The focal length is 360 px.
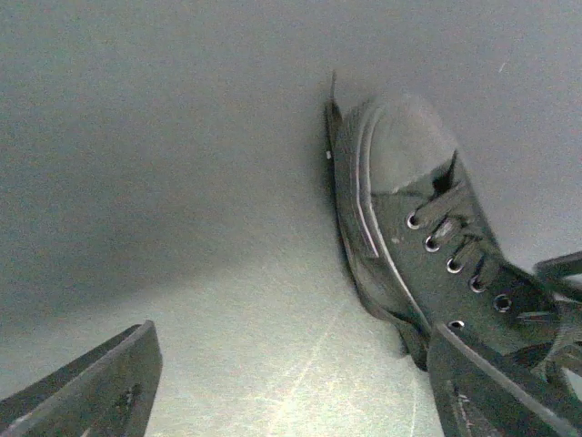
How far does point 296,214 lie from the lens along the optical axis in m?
0.21

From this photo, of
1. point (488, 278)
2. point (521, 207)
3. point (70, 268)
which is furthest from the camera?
point (521, 207)

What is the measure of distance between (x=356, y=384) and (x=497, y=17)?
330mm

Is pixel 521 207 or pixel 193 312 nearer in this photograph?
pixel 193 312

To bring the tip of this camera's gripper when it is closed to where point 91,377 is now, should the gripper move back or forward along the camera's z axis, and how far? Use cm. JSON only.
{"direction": "back", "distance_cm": 3.1}

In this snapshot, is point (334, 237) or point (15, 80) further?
point (334, 237)

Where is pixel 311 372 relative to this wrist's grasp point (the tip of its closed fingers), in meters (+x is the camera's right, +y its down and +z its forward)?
(0.010, 0.051, 0.102)

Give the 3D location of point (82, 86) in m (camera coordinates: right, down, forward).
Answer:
(-0.103, -0.066, 0.174)

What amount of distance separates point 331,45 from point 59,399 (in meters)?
0.24

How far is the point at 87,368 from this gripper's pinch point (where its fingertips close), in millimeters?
49

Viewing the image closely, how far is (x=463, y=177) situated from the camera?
0.21 meters

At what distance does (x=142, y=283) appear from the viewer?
171 millimetres

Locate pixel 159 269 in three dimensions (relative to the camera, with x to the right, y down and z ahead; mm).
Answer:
(-65, 24, 175)

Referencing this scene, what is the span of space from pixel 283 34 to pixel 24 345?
8.47 inches

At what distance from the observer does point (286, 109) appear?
0.711ft

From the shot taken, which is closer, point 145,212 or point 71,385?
point 71,385

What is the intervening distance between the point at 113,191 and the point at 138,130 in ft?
0.11

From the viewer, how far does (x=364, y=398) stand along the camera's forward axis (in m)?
0.21

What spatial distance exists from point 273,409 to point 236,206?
0.11 meters

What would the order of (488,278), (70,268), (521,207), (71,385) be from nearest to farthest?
(71,385), (70,268), (488,278), (521,207)

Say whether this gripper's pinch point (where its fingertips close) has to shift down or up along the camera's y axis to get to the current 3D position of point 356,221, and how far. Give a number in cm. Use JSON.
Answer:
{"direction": "up", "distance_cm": 3.3}

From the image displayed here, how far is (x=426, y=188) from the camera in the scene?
0.636 feet

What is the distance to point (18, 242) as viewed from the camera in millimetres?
155

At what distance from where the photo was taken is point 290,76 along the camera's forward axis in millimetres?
221

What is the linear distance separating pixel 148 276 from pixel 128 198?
4.0cm

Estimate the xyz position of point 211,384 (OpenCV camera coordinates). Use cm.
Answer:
(-4.0, 8.1, 17.7)

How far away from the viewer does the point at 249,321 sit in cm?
18.9
